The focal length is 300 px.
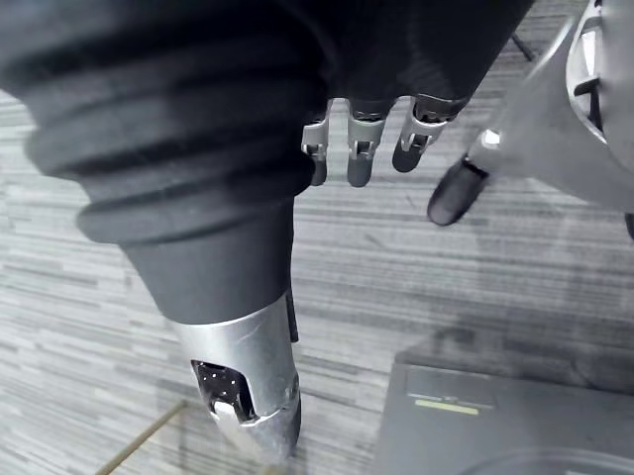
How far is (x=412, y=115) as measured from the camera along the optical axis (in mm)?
135

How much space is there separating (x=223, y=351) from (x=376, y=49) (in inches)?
3.49

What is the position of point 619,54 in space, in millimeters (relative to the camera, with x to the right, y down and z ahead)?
(150, -94, 142)

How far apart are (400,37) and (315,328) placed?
0.662 m

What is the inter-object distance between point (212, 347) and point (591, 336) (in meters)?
0.713

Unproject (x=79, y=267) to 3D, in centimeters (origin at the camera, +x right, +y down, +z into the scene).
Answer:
(-70.8, 6.2, 92.2)

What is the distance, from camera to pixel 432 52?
0.279 feet

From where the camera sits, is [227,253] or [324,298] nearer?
[227,253]

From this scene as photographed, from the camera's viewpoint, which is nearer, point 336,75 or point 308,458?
point 336,75

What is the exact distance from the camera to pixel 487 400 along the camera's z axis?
20.06 inches

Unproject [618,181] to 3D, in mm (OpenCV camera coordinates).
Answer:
(196, -42, 190)

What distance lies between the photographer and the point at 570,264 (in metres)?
0.529

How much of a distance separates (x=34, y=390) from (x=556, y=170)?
1.644 m

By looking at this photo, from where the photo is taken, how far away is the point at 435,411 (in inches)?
18.97

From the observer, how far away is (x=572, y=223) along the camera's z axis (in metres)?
0.520

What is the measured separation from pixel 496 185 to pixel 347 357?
1.515ft

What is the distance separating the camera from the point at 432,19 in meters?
0.074

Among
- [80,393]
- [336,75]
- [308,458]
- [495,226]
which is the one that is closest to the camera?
[336,75]

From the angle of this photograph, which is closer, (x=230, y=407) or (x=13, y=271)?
(x=230, y=407)

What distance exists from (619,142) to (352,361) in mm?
613

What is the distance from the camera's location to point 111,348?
93.4 cm

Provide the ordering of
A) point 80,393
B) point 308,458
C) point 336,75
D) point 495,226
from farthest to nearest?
1. point 80,393
2. point 308,458
3. point 495,226
4. point 336,75

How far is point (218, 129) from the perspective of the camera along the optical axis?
5.2 cm
